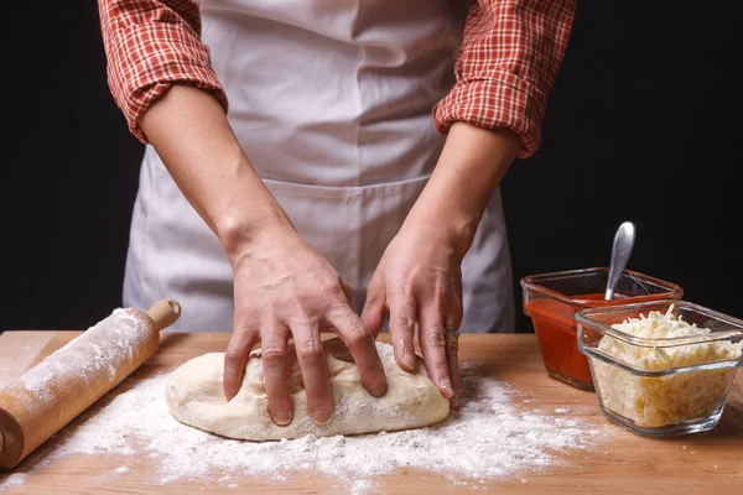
Operator: Estimate how far from the lens the bowl of tomato sauce at <573, 298> is. Answer in cm. Number only.
Robot: 117.1
Operator: Can you estimate how wide the bowl of tomato sauce at <573, 298> actually is in cm? Number only.
Robot: 11.1
Operator: What size is the pizza dough along its longest edge in cm? Number only.
Robot: 22.9
Operator: How far should the jaws open to grab the grated cheese in cm? Number only.
Robot: 11.2
Operator: How far would I have to move to get from the metal spoon at <619, 255> to the grated cheese at <665, 387> in a straight line in cm? Number only.
Robot: 20.1
